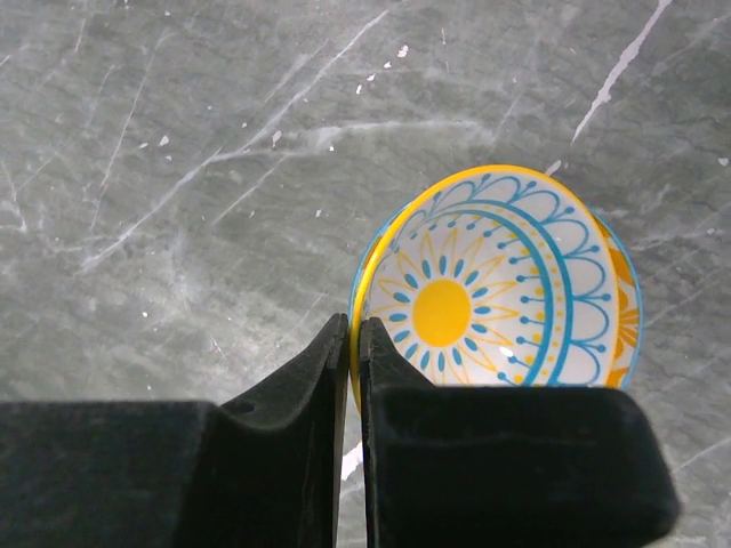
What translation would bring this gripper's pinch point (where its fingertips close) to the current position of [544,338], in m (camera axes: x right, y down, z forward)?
(0.081, 0.014, 0.056)

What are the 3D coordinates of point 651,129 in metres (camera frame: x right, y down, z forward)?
(0.142, -0.072, 0.228)

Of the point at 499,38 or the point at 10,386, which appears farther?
the point at 10,386

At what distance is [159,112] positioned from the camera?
25.7 centimetres

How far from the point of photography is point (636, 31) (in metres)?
0.226

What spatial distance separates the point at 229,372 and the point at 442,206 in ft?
0.533

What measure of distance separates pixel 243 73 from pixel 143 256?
0.121 m

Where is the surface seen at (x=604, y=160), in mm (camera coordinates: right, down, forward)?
(120, -57, 231)

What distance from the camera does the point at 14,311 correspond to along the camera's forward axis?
0.275 metres

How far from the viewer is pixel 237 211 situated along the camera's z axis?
25.5 cm

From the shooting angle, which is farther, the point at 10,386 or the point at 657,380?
the point at 10,386

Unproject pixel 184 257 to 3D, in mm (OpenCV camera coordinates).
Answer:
(-110, -8, 260)

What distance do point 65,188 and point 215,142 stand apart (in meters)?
0.099

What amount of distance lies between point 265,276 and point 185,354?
68 mm

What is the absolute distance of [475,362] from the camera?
0.702ft

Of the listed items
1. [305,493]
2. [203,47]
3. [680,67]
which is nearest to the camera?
[305,493]

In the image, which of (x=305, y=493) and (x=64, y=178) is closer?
(x=305, y=493)

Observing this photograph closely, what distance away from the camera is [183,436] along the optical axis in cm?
3.2

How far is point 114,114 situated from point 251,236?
11.0 centimetres

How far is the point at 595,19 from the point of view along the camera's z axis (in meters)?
0.228

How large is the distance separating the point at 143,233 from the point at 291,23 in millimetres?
147

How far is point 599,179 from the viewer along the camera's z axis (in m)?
0.232

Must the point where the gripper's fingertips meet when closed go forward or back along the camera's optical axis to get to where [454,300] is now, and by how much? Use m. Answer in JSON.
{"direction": "forward", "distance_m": 0.062}

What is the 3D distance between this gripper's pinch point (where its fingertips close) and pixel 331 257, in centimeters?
10.6

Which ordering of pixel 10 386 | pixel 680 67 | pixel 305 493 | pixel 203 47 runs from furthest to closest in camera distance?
1. pixel 10 386
2. pixel 203 47
3. pixel 680 67
4. pixel 305 493

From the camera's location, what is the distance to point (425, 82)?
0.785ft

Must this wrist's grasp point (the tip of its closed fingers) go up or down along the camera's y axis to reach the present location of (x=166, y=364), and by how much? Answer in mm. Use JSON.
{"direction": "down", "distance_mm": 39}
